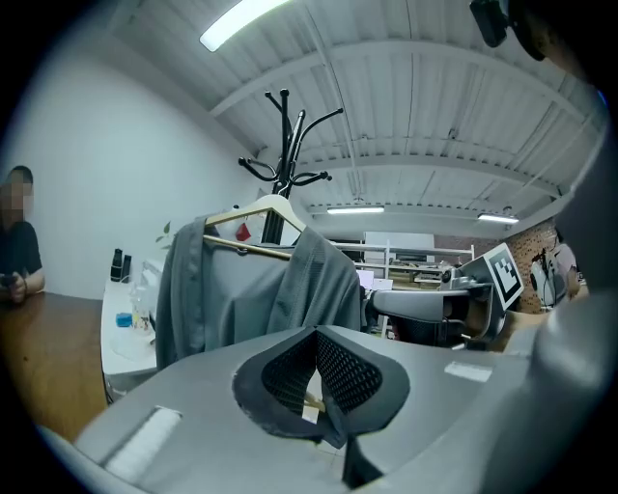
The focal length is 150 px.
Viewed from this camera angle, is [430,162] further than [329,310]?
Yes

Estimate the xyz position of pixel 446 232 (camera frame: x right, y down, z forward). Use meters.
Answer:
(3.092, -0.396, 2.600)

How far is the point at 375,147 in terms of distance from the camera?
1612 millimetres

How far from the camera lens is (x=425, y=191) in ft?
7.171

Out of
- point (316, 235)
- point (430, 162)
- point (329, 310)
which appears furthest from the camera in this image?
point (430, 162)

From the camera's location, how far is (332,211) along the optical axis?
278.6cm

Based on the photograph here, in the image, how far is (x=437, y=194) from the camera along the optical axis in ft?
7.021

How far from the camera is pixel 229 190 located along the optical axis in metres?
1.587

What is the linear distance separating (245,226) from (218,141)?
3.848 ft

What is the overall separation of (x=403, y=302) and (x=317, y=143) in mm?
2193

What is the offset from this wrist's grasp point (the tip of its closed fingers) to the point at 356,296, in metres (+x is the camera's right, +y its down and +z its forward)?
(0.090, 0.047, 0.184)

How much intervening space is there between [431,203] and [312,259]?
344.7 cm

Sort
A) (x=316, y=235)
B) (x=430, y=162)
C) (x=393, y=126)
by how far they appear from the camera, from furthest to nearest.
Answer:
(x=430, y=162), (x=393, y=126), (x=316, y=235)

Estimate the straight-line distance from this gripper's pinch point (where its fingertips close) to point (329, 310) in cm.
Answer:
17.0

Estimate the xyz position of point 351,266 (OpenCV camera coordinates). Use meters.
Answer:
(0.087, 0.038, 0.307)

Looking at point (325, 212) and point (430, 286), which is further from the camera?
point (325, 212)

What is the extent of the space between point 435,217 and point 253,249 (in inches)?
152.90

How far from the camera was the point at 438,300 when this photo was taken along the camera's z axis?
10.8 centimetres

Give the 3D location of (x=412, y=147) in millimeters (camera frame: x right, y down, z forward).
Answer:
(1314, -1321, 1421)

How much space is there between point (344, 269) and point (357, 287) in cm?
4.9

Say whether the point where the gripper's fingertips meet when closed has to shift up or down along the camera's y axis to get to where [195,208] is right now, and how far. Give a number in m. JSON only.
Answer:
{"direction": "up", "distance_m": 0.466}

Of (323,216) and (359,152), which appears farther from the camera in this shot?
(323,216)

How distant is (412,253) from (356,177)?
6.930ft

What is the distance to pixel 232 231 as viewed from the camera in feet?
3.697

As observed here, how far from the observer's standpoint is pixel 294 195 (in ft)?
9.529

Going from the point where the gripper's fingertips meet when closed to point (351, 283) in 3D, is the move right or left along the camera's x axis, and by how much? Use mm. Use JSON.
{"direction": "right", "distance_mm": 76}

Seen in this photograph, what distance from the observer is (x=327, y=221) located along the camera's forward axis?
3620mm
